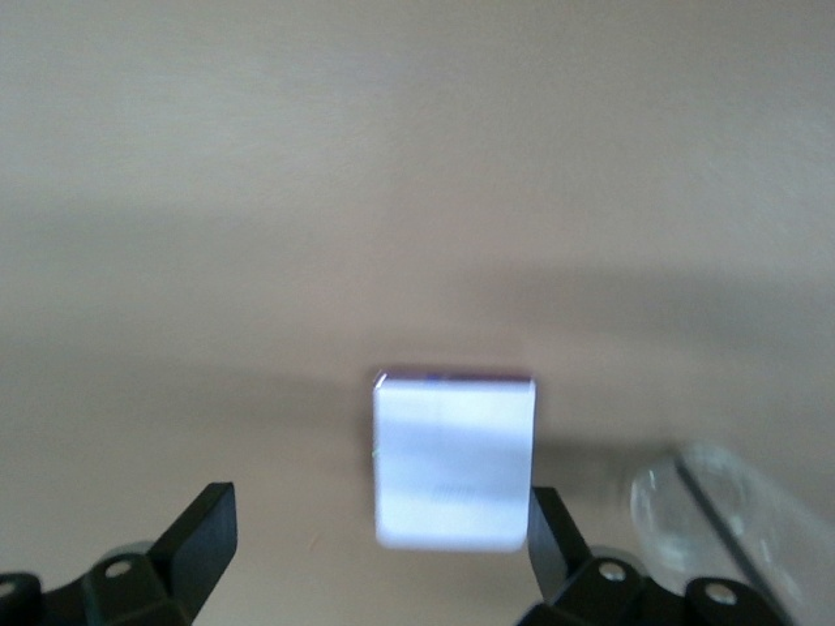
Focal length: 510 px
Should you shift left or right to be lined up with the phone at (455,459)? Right
